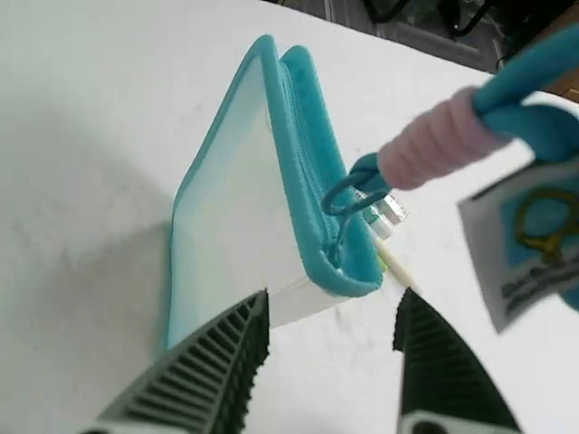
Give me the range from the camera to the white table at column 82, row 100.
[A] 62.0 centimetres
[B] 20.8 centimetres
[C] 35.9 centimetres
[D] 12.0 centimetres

C

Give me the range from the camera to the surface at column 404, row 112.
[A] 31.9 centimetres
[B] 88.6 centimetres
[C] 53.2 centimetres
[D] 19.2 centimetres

C

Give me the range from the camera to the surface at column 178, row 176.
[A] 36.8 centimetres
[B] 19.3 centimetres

A

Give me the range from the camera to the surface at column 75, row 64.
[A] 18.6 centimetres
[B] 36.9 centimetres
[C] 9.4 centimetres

B

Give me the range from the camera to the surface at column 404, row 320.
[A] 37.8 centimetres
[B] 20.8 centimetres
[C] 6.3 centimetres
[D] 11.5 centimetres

D

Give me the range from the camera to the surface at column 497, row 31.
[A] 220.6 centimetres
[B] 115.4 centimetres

A

